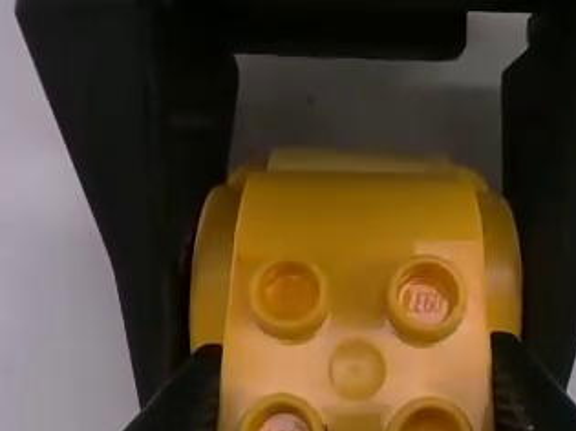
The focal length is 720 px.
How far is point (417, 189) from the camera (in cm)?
9.9
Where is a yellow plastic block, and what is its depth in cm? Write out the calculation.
Pixel: (350, 274)
Edge pixels: (224, 353), (489, 353)
Apparent size = 489 - 224 = 265 px
True size ~ 3.2 cm
Distance from the camera = focal length * true size / apparent size = 720 * 3.2 / 265 = 8.7 cm
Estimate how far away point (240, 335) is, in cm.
8.8
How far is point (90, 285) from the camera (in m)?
0.146
